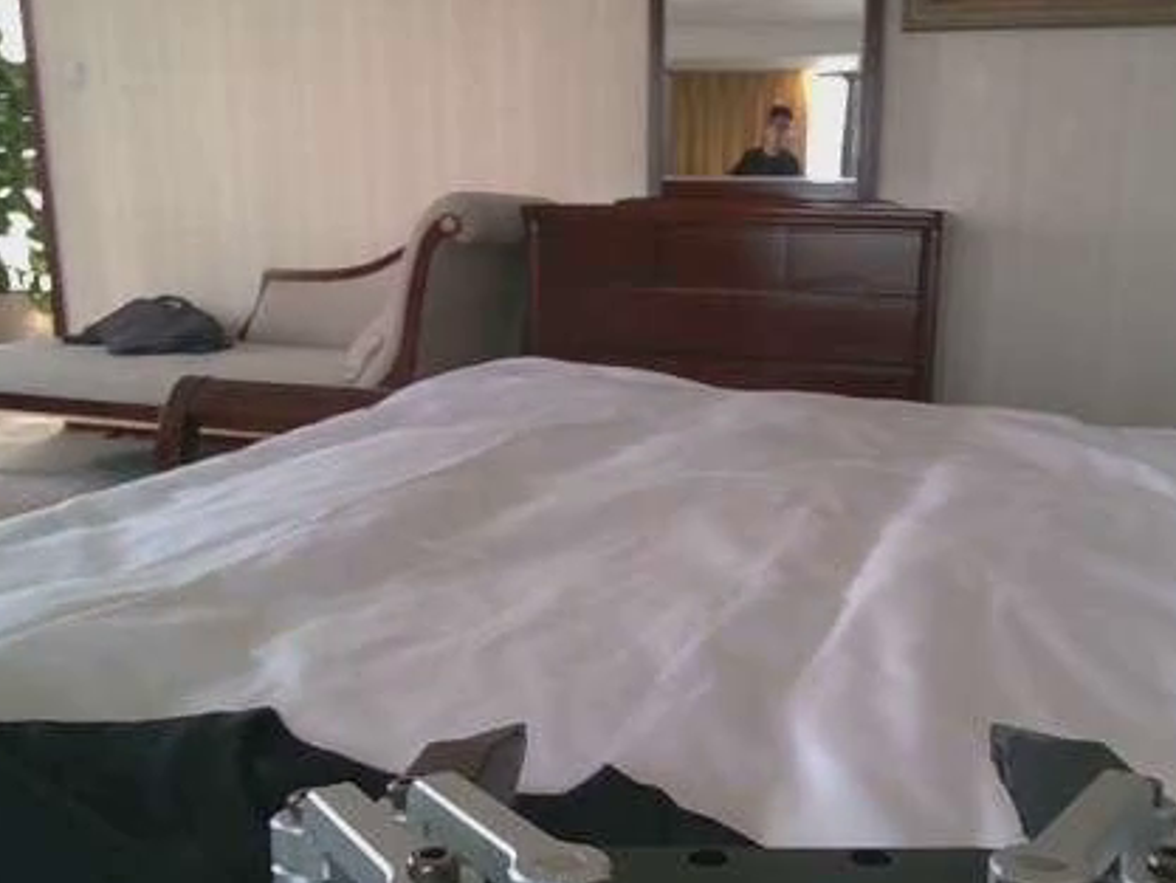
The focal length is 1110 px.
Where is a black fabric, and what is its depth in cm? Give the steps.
Location: (167, 323)
Opposite edges: (91, 325), (221, 325)
Apparent size = 221 − 91 = 130 px
Actual size ≈ 43.2 cm
Depth = focal length × actual size / apparent size = 1110 × 43.2 / 130 = 368.9 cm
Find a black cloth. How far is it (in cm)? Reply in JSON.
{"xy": [757, 165], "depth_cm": 331.1}
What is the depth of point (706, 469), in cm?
98.0
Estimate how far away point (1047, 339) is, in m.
3.244
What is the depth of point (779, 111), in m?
3.257
